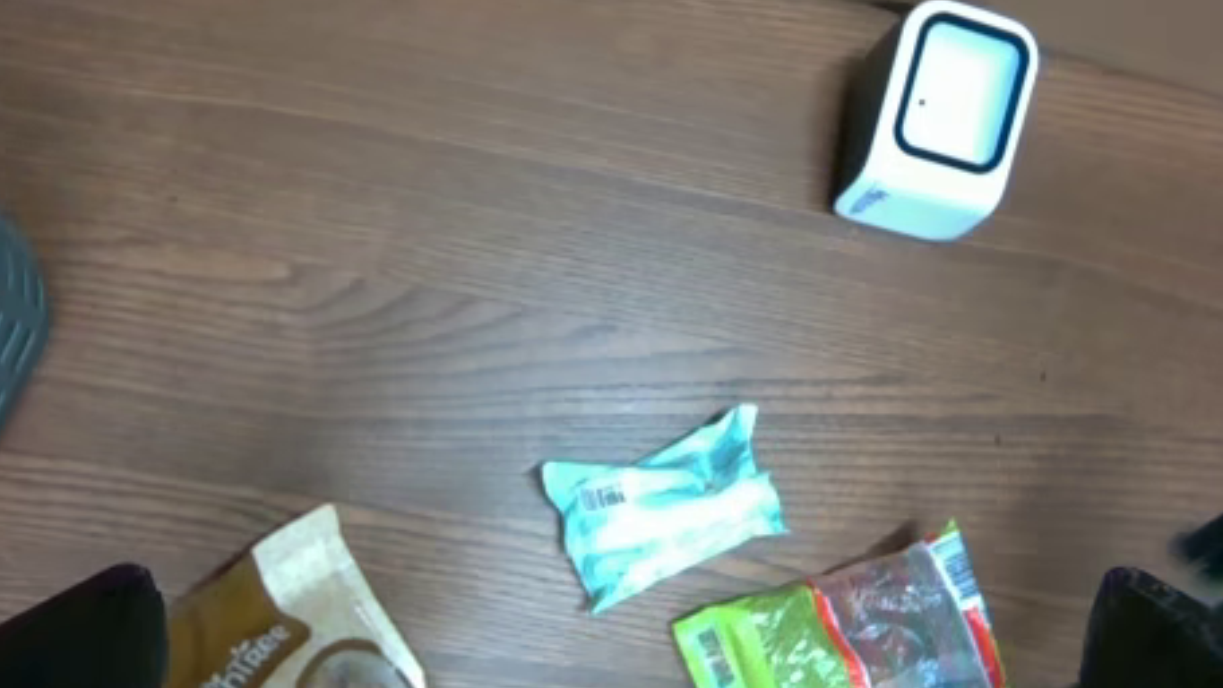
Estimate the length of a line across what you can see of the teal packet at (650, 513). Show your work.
Actual span: about 12.3 cm
Endpoints: (565, 539), (768, 479)
Span in the image = sqrt((768 - 565)^2 + (539 - 479)^2) = 212 px
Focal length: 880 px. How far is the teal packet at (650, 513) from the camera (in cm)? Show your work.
Distance = focal length * actual span / span in the image = 880 * 12.3 / 212 = 51.1 cm
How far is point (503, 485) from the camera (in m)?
0.49
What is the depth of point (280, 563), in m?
0.44
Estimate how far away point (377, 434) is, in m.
0.48
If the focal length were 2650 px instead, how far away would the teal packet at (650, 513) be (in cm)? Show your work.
Distance = focal length * actual span / span in the image = 2650 * 12.3 / 212 = 153.8 cm
